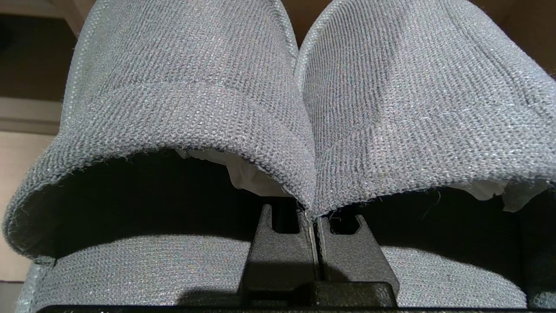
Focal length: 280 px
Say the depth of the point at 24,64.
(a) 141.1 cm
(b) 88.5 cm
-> (b)
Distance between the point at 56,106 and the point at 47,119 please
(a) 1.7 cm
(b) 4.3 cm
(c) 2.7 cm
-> (b)
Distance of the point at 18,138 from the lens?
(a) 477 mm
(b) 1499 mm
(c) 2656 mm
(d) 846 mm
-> (d)
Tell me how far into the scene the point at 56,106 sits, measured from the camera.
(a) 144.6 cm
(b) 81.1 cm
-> (b)
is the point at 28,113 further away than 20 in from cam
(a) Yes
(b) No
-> (a)
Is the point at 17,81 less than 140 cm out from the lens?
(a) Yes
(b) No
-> (a)
